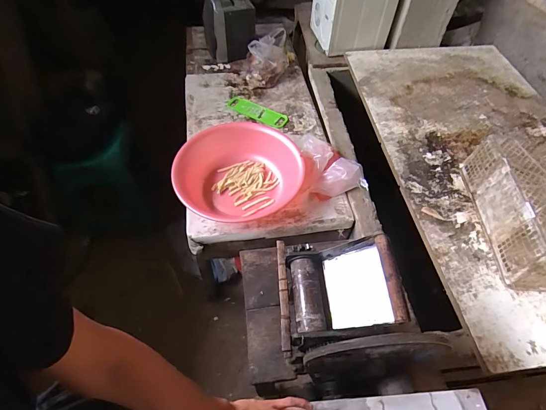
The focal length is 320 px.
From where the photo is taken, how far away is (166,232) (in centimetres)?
154.9

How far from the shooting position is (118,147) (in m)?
1.372

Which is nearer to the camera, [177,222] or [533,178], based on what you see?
[533,178]

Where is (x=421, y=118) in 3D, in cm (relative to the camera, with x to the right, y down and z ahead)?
(59.8, -34.8, 130.4)

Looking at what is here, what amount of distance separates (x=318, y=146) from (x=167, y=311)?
990 mm

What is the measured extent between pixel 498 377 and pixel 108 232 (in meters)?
1.626

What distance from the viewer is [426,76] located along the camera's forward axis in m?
1.478

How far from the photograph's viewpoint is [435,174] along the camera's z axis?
1.136 meters

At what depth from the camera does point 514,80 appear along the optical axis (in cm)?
147.4

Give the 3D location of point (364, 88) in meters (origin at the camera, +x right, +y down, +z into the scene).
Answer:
(0.393, -0.502, 1.398)

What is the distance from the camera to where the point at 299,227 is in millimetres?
1042

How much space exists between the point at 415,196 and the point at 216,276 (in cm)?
91.8

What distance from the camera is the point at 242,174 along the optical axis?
112.6cm

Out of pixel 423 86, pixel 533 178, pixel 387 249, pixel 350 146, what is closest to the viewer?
pixel 387 249

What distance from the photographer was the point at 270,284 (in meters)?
0.899

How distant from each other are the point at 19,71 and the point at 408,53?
5.515ft

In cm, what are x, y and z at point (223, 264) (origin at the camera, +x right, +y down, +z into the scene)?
(-23.2, 27.6, 150.7)

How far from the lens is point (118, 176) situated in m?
1.431

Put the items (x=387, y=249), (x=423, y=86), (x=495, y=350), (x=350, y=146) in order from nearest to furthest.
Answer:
(x=387, y=249), (x=495, y=350), (x=350, y=146), (x=423, y=86)

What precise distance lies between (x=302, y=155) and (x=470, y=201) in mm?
575

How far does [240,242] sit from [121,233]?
0.829 metres

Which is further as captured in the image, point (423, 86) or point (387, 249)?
point (423, 86)

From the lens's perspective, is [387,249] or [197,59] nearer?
[387,249]
